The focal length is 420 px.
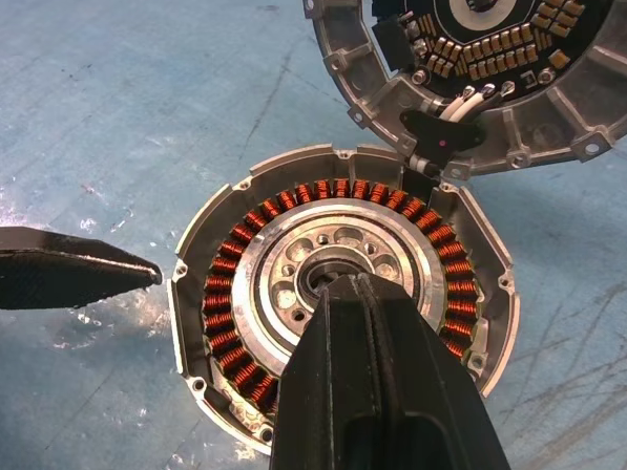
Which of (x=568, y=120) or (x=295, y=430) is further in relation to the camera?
(x=568, y=120)

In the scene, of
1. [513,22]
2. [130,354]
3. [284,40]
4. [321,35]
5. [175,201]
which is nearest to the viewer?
[513,22]

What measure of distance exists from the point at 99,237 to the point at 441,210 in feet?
0.456

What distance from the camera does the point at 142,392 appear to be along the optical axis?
5.55 inches

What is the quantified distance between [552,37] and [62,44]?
0.850 ft

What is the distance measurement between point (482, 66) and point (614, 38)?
27 millimetres

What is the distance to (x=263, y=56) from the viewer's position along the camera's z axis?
221 millimetres

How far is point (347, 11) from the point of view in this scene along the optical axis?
0.111 metres

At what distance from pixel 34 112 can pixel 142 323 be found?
0.143 metres

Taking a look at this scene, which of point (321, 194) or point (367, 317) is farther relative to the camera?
point (321, 194)

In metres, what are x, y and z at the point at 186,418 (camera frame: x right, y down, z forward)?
(-0.042, 0.061, 0.136)

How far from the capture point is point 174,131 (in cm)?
20.0

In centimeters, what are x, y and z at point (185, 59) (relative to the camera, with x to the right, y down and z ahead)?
(-7.0, -9.6, 22.5)

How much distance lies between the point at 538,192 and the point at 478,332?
0.079m

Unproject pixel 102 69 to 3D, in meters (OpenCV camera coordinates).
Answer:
(-0.117, -0.091, 0.227)

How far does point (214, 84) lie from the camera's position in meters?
0.214

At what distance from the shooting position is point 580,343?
137 millimetres

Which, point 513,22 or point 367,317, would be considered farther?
point 513,22

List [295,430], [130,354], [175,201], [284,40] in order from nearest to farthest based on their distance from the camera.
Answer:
[295,430], [130,354], [175,201], [284,40]

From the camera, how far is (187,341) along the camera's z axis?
113mm

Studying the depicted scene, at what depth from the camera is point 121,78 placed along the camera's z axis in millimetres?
222

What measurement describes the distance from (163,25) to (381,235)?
0.202 meters

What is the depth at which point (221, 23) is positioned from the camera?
0.781 feet
